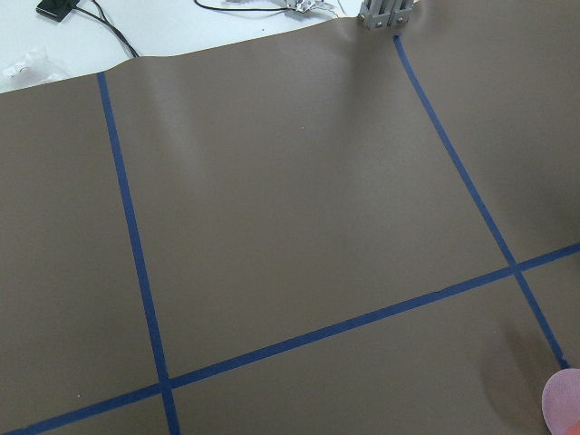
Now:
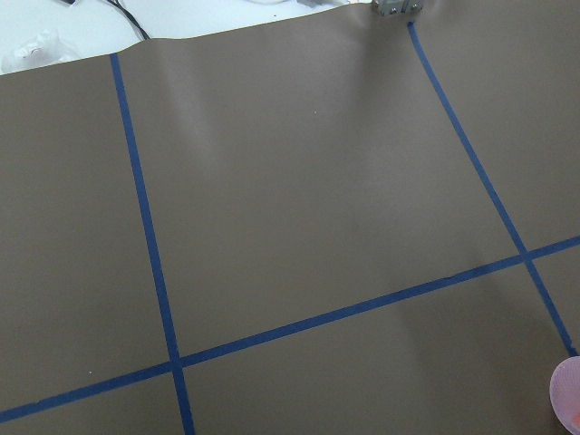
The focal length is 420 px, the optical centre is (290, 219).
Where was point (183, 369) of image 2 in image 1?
[172, 390]
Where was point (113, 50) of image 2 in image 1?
[101, 68]
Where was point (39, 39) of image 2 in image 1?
[27, 58]
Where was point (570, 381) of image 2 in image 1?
[562, 394]
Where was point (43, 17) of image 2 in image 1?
[32, 36]
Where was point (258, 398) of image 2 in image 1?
[249, 418]
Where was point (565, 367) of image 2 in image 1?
[556, 380]
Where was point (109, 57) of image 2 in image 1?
[96, 76]
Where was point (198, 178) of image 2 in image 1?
[187, 196]
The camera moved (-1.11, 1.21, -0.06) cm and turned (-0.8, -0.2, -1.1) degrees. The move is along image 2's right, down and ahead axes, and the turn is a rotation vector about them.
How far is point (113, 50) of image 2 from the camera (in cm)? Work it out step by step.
Match in image 1: (101, 68)
Lens distortion: small
With the camera's turn undone = (101, 68) rotated by (0.8, 0.2, 1.1) degrees = (105, 58)
Parallax in x = 105 - 113 = -8 px, too small to triangulate
Depth by eye ≈ 67.3 cm
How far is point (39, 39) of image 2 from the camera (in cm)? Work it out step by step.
Match in image 1: (27, 58)
Lens distortion: small
With the camera's turn undone = (27, 58) rotated by (0.8, 0.2, 1.1) degrees = (31, 47)
Parallax in x = 31 - 39 = -8 px, too small to triangulate
Depth by eye ≈ 65.9 cm
